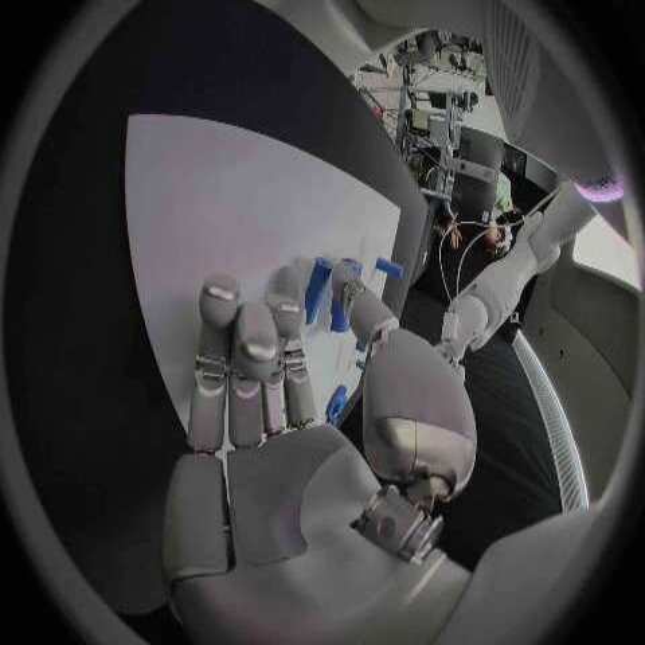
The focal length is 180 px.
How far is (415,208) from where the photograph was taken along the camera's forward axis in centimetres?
41.6

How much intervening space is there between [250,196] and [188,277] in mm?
53

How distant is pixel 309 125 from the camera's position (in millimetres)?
106

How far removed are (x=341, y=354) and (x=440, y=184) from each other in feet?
4.07

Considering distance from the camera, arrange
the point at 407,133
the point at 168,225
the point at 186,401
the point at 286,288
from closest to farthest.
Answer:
the point at 168,225 < the point at 186,401 < the point at 286,288 < the point at 407,133

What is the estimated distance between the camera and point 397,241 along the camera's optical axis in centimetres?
35.5

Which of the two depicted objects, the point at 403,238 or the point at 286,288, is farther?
the point at 403,238

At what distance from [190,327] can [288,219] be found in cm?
8.9

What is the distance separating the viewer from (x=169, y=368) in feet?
0.28

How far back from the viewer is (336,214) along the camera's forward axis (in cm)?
16.4

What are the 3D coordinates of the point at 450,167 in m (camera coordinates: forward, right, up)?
(0.805, 0.861, 0.793)

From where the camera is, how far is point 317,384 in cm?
25.7

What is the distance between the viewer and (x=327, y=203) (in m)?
0.15

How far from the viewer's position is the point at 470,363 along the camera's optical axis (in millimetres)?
1354

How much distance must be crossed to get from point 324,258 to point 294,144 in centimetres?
8.8

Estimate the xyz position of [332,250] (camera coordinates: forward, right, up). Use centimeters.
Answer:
(17.7, 1.6, 5.7)

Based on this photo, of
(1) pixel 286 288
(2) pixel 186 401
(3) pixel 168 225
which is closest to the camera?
(3) pixel 168 225

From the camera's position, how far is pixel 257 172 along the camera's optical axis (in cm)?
9.2

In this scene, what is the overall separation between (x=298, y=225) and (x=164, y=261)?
0.10 m

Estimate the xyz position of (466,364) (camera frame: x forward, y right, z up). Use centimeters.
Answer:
(133.6, 142.2, -33.8)

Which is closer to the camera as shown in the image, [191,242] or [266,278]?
[191,242]

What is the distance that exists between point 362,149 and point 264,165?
0.13 meters
